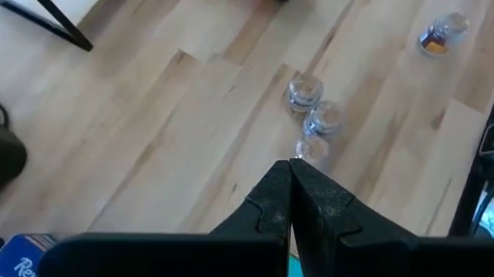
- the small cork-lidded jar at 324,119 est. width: 3.9cm
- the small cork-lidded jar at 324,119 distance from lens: 34.7cm
